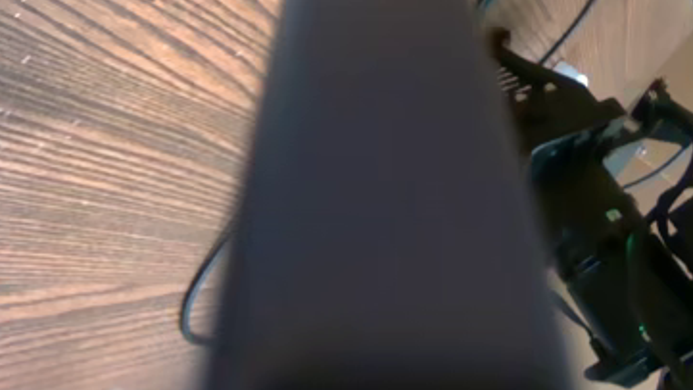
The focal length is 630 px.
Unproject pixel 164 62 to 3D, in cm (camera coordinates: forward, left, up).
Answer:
(23.4, 6.8, 5.0)

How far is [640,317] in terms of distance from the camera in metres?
0.29

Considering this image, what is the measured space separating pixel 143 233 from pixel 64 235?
0.04m

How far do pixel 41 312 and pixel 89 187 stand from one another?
0.08 metres

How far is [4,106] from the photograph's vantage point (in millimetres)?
203

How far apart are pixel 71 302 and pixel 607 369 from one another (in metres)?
0.27

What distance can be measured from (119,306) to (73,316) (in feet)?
0.09

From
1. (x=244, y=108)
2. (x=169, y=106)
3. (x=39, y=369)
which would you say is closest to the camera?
(x=169, y=106)

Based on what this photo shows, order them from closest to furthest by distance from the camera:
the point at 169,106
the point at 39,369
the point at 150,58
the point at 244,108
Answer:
1. the point at 150,58
2. the point at 169,106
3. the point at 244,108
4. the point at 39,369

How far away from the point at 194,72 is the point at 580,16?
0.36 metres

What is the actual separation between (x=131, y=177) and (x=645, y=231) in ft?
0.82

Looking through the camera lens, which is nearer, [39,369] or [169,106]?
[169,106]

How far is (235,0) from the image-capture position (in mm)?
235

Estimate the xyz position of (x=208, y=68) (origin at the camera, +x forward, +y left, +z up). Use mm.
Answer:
(252, 55, 51)

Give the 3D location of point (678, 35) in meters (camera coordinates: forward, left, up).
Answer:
(0.809, -0.451, 0.216)

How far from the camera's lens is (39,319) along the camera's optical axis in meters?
0.30

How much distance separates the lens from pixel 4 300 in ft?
0.89

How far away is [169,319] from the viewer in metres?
0.39

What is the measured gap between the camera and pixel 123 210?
0.918ft

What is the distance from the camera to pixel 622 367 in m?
0.31

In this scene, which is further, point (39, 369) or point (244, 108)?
point (39, 369)

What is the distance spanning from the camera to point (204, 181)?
307 millimetres

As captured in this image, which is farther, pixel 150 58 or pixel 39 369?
pixel 39 369
